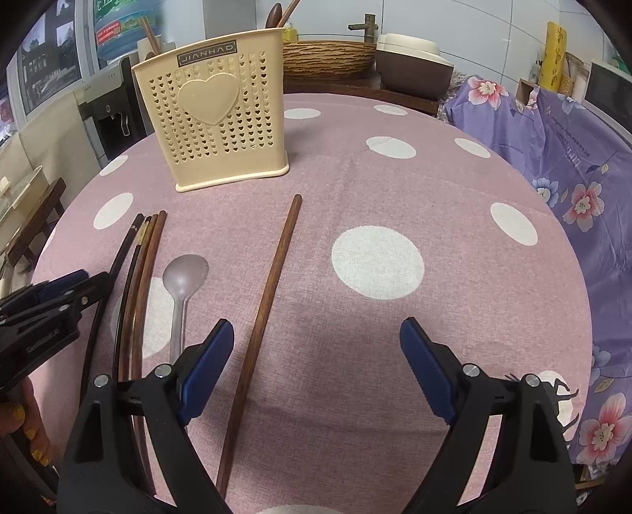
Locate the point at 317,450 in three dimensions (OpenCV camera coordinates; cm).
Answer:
(0.0, 10.2, 9.6)

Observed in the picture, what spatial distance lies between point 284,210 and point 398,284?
4.52 inches

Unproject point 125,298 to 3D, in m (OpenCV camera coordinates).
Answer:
(-0.152, 0.034, 0.146)

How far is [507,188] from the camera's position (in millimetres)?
255

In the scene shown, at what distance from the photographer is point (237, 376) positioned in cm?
12.2

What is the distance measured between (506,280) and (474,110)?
612mm

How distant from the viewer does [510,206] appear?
8.94 inches

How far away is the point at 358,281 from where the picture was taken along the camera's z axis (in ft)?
0.539

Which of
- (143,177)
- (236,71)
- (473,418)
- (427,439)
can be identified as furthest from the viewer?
(143,177)

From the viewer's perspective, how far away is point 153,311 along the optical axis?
14.6 cm

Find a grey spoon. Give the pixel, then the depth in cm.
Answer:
(182, 276), 16.6 cm

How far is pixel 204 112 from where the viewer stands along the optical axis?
17.5cm

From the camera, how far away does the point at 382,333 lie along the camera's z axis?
0.459 ft

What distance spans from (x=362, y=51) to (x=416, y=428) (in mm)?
869

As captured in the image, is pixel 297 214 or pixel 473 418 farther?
pixel 297 214

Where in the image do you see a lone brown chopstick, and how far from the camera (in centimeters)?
(273, 285), 16.0 centimeters

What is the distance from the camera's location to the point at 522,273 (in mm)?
165

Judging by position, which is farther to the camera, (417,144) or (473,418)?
(417,144)

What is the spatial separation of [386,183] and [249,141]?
14.5 centimetres

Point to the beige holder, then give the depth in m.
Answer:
[213,118], 0.183 m
